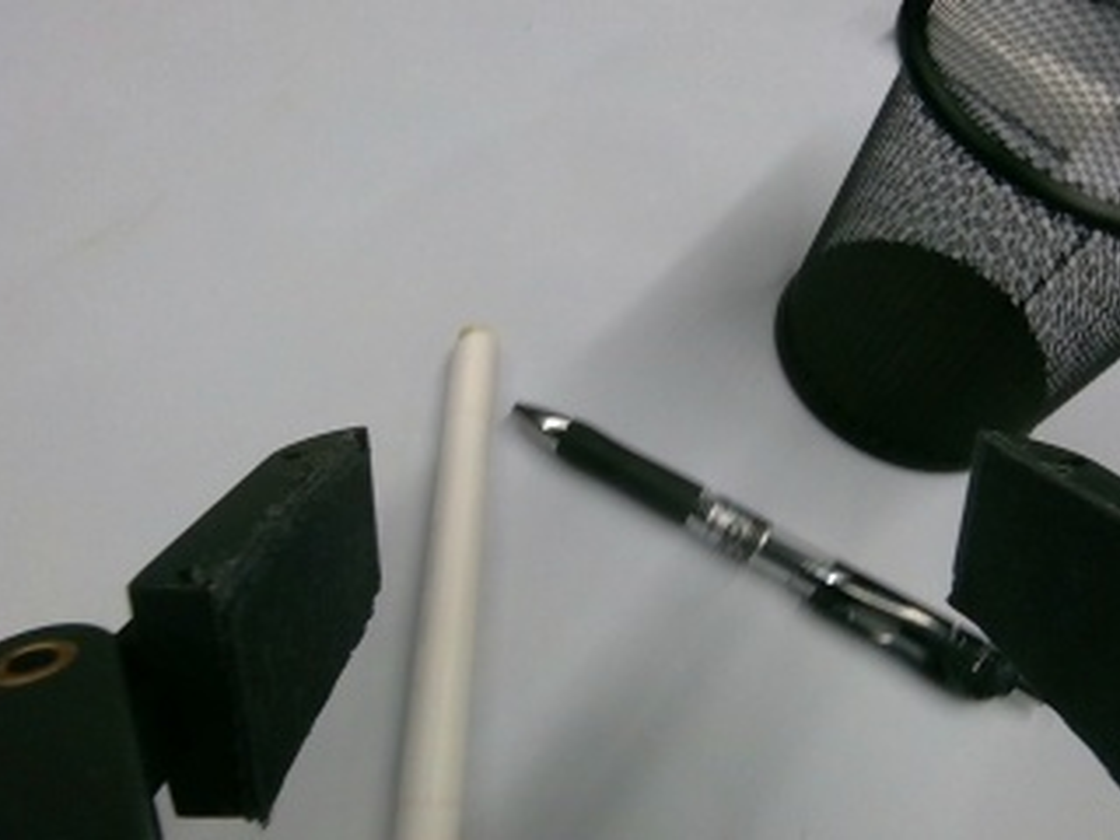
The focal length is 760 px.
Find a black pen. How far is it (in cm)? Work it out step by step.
Pixel: (845, 596)
Opposite edges: (519, 402), (1011, 691)
Size in the image = √((1011 - 519)² + (691 - 402)²) = 571 px
Real size ≈ 14.0 cm
Distance from the camera = focal length · real size / size in the image = 760 · 14.0 / 571 = 18.6 cm
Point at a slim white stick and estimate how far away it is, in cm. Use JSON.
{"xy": [428, 796], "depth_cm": 15.6}
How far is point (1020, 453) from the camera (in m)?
0.09
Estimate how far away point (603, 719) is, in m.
0.17
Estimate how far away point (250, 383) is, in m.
0.21
